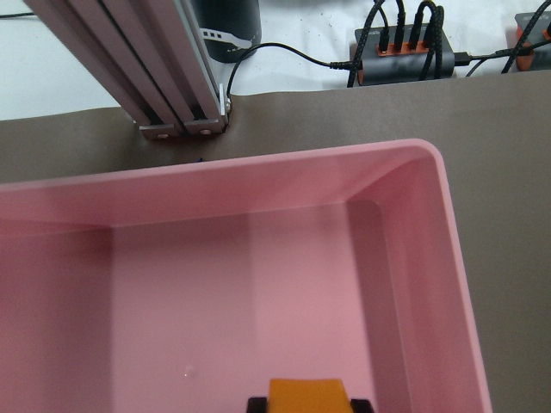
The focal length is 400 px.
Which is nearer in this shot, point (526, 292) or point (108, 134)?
point (526, 292)

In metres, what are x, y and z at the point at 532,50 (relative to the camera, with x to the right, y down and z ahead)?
(0.262, -0.159, 0.405)

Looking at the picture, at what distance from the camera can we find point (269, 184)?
24.5 centimetres

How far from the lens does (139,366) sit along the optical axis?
28.3cm

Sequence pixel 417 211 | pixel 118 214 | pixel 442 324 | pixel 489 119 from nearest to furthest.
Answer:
pixel 442 324 < pixel 417 211 < pixel 118 214 < pixel 489 119

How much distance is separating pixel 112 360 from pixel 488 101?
34.9 centimetres

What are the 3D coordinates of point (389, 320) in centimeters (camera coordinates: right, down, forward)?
(8.1, 8.3, 28.6)

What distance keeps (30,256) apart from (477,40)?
0.491 m

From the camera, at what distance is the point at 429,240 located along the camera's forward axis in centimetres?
22.2

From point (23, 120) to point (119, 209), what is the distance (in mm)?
143

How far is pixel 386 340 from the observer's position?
283 mm

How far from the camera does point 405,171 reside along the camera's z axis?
234 millimetres

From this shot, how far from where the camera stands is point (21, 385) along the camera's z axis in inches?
11.09

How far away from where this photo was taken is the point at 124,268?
0.299 metres

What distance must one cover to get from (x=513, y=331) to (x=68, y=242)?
1.097ft

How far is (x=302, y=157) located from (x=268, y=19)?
1.048 ft

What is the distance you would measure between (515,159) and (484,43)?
0.204m

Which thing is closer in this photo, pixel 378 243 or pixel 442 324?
pixel 442 324

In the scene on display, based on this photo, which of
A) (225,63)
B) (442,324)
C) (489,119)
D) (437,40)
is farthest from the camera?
(225,63)

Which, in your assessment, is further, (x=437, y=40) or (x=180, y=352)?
(x=437, y=40)

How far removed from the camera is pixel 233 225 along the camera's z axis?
304mm

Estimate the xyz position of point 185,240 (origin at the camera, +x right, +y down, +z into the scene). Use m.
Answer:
(-0.069, 0.027, 0.302)

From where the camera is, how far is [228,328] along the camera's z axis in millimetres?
287
